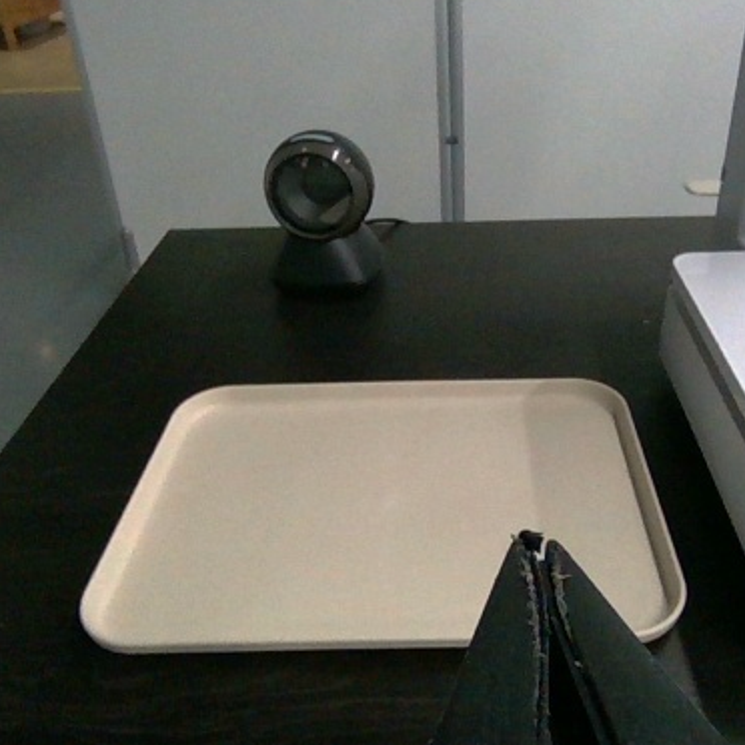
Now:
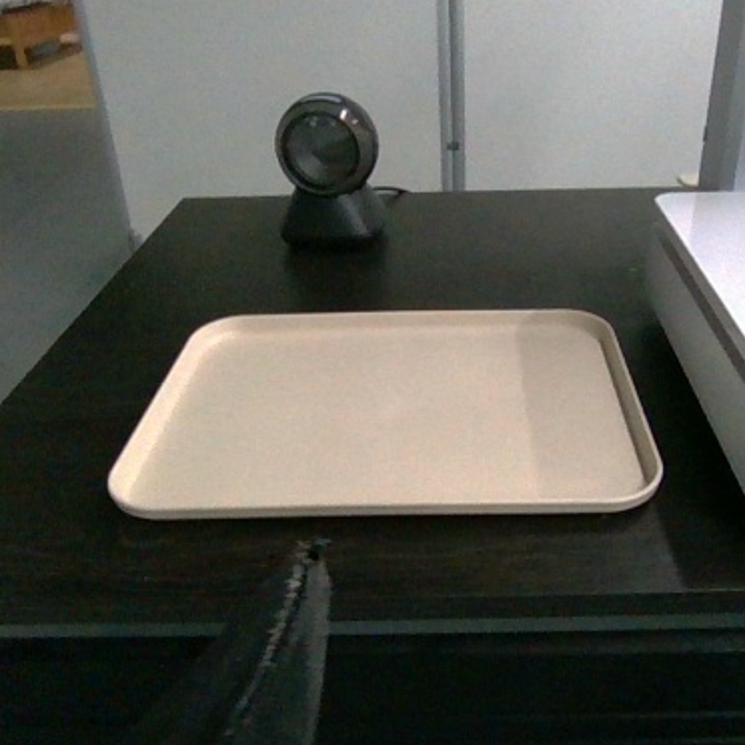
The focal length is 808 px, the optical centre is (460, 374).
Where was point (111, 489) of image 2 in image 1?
[83, 614]
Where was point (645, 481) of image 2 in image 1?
[668, 606]
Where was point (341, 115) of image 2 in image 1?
[333, 156]
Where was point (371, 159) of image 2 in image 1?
[366, 198]
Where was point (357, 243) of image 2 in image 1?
[352, 290]
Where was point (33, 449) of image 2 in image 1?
[2, 555]
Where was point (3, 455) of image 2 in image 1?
out of view
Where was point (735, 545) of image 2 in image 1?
out of view
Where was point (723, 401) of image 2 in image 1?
out of view
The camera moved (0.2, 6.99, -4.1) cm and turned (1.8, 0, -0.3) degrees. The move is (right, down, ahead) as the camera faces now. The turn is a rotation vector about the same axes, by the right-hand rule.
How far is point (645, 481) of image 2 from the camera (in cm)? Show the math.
Same point in image 1: (668, 606)
Lens distortion: small
Without the rotation = (668, 606) rotated by (-1.8, 0, 0.3) degrees = (669, 635)
Parallax in y = 635 - 481 = 154 px
Pixels from centre = 635 - 374 = 261 px
Depth = (focal length * move down - pixels from centre * move ahead) / parallax = (808 * 6.99 - 261 * (-4.1)) / 154 = (5647.92 - (-1070.1)) / 154 = 6718.02 / 154 = 43.6 cm
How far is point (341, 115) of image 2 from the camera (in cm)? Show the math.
Same point in image 1: (333, 156)
Lens distortion: small
Without the rotation = (333, 156) rotated by (-1.8, 0, 0.3) degrees = (335, 182)
Parallax in y = 182 - 115 = 67 px
Pixels from centre = 182 - 374 = -192 px
Depth = (focal length * move down - pixels from centre * move ahead) / parallax = (808 * 6.99 - (-192) * (-4.1)) / 67 = (5647.92 - 787.2) / 67 = 4860.72 / 67 = 72.5 cm
